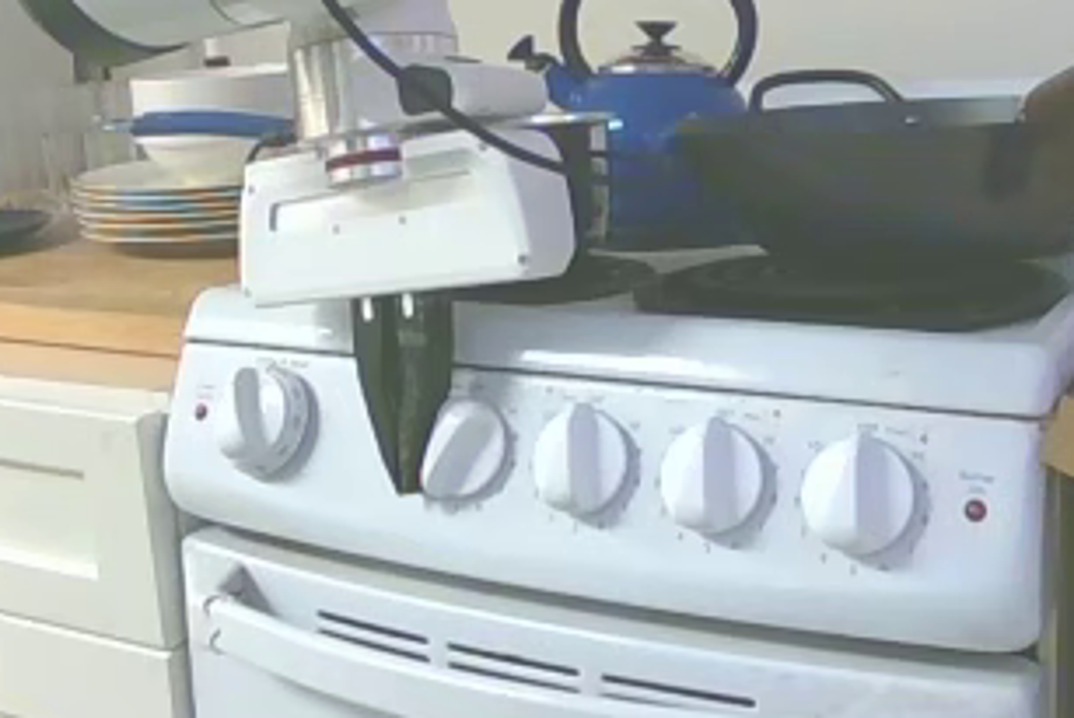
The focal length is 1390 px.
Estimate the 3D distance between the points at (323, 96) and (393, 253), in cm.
8.3
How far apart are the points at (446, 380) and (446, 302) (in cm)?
4.0
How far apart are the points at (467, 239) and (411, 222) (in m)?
0.036
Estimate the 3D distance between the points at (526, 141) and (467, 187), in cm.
3.6
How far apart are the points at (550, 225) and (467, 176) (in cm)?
4.7
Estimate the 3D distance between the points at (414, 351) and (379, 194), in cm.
8.0
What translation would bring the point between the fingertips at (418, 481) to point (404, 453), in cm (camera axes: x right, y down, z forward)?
-0.6, -1.6, -0.9
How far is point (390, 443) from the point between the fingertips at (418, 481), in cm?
2.4
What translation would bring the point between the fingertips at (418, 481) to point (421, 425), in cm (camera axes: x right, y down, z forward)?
0.4, -3.0, -1.3
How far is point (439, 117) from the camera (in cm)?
64.3
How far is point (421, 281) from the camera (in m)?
0.669
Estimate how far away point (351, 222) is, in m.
0.693
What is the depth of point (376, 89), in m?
0.657
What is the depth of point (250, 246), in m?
0.735
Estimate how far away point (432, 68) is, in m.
0.646
